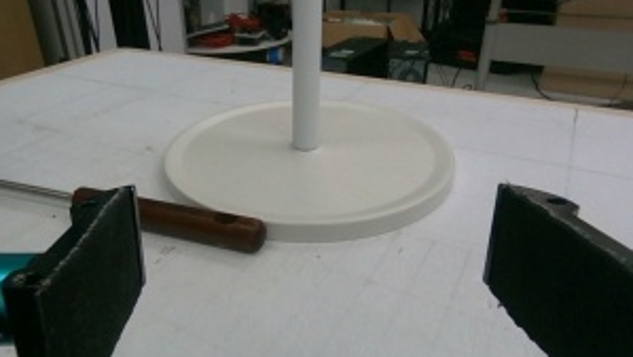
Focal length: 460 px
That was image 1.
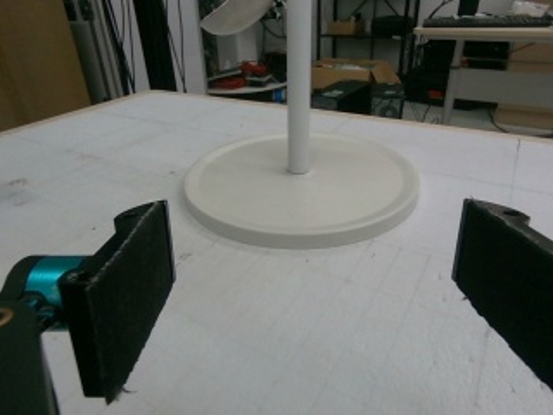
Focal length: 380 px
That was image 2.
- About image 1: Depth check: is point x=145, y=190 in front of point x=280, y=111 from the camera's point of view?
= yes
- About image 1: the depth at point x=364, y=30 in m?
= 2.407
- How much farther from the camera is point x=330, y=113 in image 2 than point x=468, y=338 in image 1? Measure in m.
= 0.338
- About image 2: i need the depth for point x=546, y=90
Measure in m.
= 1.651
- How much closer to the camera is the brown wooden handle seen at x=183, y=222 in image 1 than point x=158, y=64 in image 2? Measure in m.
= 1.168
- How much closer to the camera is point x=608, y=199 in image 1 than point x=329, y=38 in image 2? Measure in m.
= 3.142
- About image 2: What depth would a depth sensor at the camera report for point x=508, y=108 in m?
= 2.475
